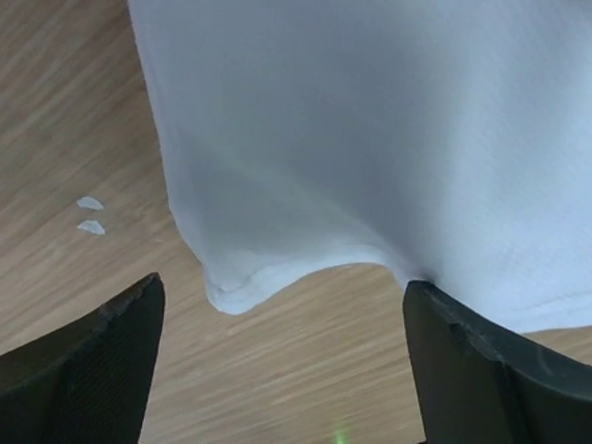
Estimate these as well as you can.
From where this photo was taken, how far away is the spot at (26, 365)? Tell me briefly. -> The z-distance from the camera to the spot at (26, 365) is 0.085m.
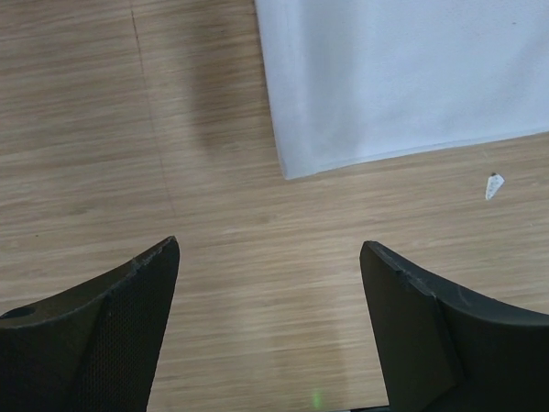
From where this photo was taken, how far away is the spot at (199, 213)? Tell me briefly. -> The z-distance from the camera to the spot at (199, 213) is 0.200m.
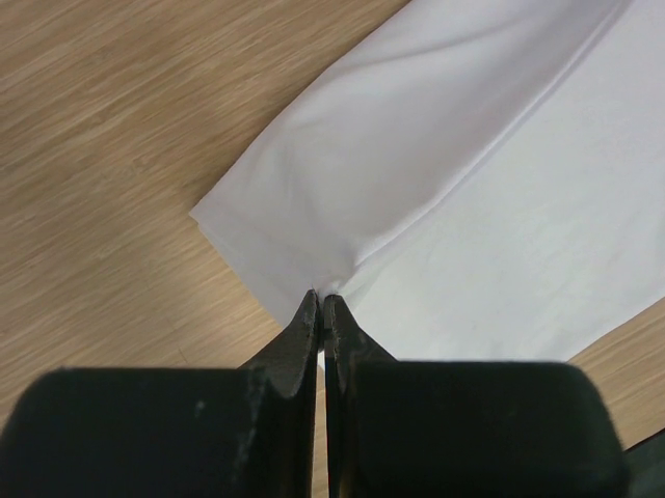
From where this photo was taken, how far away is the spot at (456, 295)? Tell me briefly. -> The z-distance from the camera to the spot at (456, 295) is 0.318m.
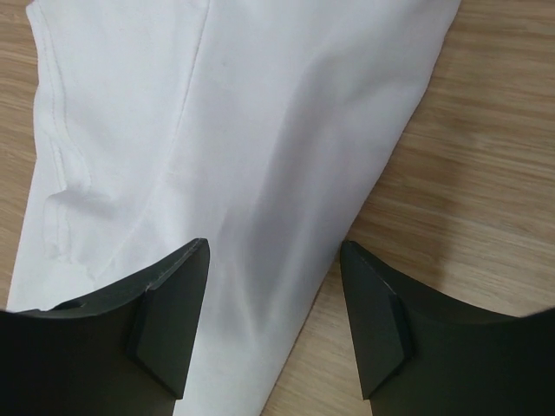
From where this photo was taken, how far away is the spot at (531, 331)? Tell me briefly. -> The z-distance from the camera to the spot at (531, 331) is 0.042m.
